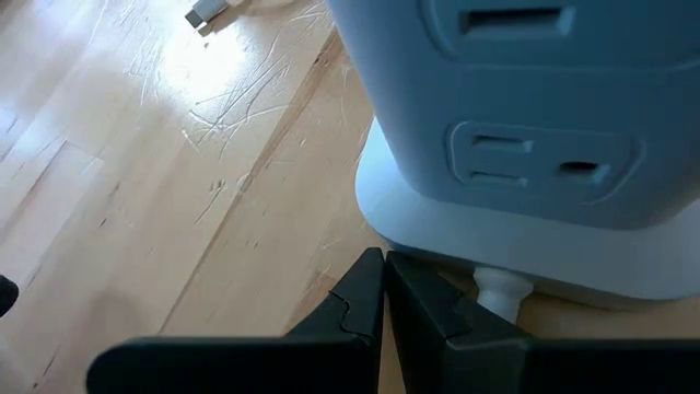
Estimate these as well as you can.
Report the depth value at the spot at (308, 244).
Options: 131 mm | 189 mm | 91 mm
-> 131 mm
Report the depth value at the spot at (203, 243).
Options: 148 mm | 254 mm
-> 148 mm
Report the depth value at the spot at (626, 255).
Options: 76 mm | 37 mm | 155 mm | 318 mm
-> 76 mm
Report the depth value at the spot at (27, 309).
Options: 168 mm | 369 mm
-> 168 mm
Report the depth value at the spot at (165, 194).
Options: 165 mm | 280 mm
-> 165 mm
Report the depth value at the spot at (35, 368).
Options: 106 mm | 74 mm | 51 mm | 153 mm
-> 153 mm
